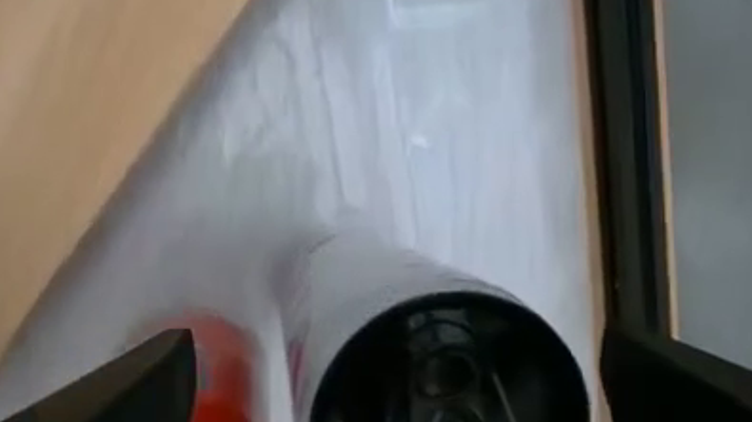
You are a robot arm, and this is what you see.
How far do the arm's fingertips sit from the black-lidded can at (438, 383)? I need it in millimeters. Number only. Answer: 15
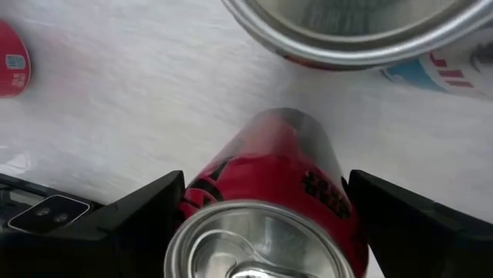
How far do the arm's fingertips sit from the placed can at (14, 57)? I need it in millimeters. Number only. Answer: 222
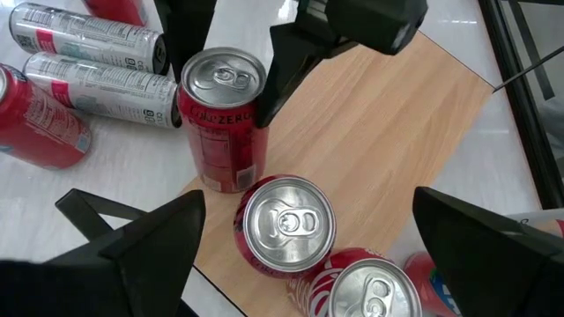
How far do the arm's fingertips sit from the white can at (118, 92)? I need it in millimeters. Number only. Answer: 274
